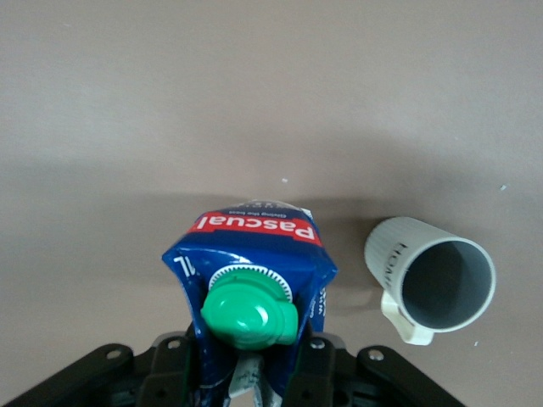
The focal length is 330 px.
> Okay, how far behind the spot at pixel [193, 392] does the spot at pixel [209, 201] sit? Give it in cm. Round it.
23 centimeters more distance.
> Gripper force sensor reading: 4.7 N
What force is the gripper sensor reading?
4.7 N
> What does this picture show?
A blue Pascual carton with a green cap sits between the jaws of a black gripper, and a white mug lies on its side to the right on a plain pale surface.
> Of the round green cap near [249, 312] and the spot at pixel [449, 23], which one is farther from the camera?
I think the spot at pixel [449, 23].
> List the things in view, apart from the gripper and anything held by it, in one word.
Mug
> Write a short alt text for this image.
A robot gripper at a blue carton with a white mug lying nearby.
